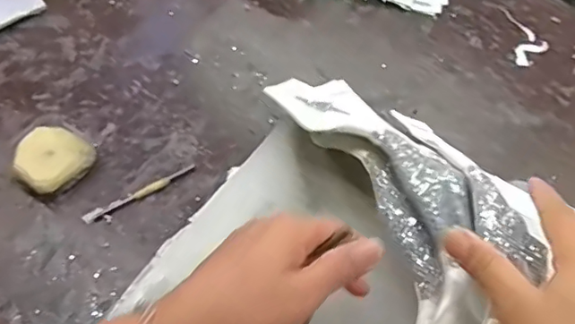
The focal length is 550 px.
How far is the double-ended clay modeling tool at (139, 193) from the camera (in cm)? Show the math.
Edges: (82, 220), (195, 166)
Actual size parallel to the image plane ≈ 11.1 cm
Size in the image = √((195 - 82)² + (220 - 166)²) = 125 px
Depth = focal length × actual size / size in the image = 550 × 11.1 / 125 = 48.8 cm
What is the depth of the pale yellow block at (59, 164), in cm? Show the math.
Edges: (12, 160), (95, 160)
Actual size parallel to the image plane ≈ 7.5 cm
Size in the image = 95 - 12 = 83 px
Depth = focal length × actual size / size in the image = 550 × 7.5 / 83 = 49.7 cm
